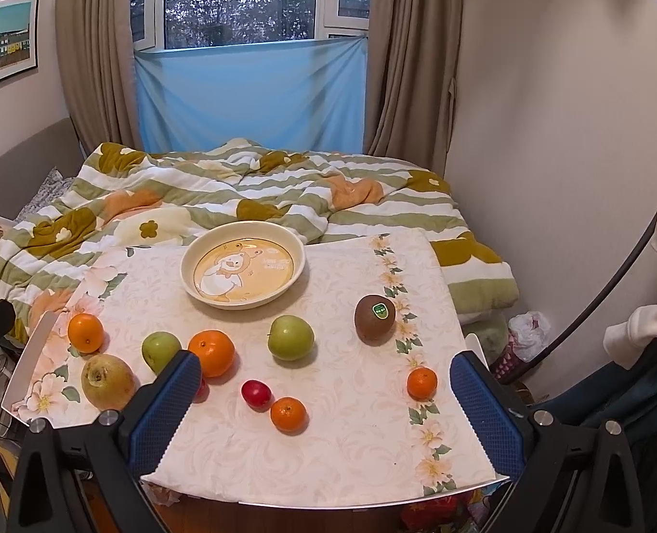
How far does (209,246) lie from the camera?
0.488m

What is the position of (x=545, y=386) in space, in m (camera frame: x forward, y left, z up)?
(0.666, -0.662, -0.362)

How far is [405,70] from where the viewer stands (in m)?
1.163

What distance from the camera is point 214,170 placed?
3.667ft

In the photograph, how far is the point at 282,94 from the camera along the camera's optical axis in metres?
1.397

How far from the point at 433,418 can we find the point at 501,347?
55.0cm

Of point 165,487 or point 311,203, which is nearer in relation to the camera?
point 165,487

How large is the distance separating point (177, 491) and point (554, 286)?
95.1cm

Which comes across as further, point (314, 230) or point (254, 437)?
point (314, 230)

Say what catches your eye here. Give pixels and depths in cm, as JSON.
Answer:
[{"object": "cream cartoon plate", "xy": [189, 273], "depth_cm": 43.3}, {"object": "floral tablecloth", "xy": [348, 446], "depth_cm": 26.9}, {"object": "stickered kiwi", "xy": [374, 317], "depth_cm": 36.2}, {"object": "red fruit", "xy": [256, 394], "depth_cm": 29.0}]

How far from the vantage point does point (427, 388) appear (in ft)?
0.991

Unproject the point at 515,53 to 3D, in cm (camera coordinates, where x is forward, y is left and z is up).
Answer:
(68.7, -67.0, 76.6)

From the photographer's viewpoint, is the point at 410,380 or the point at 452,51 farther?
the point at 452,51

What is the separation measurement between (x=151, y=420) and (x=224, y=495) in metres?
0.240

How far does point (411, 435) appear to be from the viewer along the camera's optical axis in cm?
27.8

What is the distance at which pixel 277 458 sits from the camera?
0.835ft

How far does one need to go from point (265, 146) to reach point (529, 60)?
1.400 meters

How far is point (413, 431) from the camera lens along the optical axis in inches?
11.09
